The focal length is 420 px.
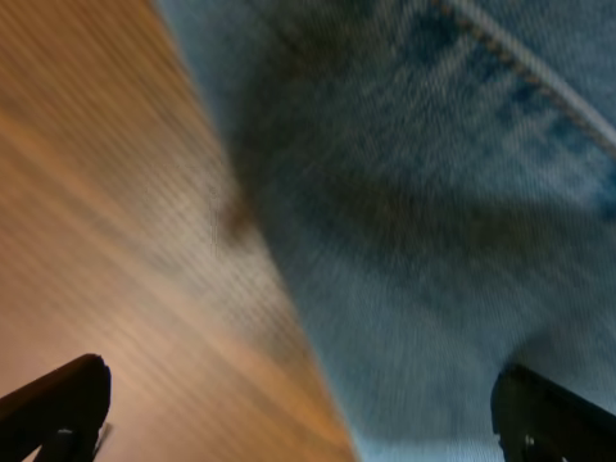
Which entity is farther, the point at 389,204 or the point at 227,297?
the point at 227,297

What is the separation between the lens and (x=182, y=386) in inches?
5.84

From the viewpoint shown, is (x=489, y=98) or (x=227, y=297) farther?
(x=227, y=297)

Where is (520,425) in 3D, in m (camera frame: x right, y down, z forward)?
(0.043, 0.040, 0.085)

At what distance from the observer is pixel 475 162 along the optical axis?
3.80 inches

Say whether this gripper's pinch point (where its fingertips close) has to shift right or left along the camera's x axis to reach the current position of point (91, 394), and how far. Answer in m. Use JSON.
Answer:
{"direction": "left", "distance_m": 0.044}

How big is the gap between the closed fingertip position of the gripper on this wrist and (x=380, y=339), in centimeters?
3.6

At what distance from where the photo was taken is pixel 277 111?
101 millimetres

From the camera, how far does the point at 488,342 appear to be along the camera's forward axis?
11.6cm

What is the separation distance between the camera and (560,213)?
0.10 m

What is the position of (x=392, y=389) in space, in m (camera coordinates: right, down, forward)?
(0.026, 0.049, 0.130)

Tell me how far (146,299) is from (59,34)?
0.259 ft

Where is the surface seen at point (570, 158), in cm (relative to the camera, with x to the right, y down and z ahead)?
(5.8, -1.6, 9.2)

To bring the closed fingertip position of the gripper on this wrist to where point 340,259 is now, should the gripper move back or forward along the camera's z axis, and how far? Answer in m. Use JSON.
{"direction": "forward", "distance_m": 0.019}

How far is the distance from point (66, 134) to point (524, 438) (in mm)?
134

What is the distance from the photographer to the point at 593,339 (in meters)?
0.11

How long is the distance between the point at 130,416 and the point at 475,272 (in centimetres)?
13.9

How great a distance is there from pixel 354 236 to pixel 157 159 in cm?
5.7

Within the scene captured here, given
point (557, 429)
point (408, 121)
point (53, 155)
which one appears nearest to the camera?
point (557, 429)

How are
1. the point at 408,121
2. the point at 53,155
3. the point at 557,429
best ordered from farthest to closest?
the point at 53,155
the point at 408,121
the point at 557,429

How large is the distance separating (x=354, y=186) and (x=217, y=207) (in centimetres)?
3.8

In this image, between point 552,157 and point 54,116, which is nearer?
point 552,157

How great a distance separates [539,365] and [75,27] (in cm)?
15.1

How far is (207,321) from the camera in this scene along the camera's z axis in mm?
133

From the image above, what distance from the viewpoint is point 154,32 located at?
99mm

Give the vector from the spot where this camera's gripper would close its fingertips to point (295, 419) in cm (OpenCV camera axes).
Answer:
(-0.2, 3.1, 4.8)

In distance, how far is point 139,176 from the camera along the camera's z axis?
11.6 cm
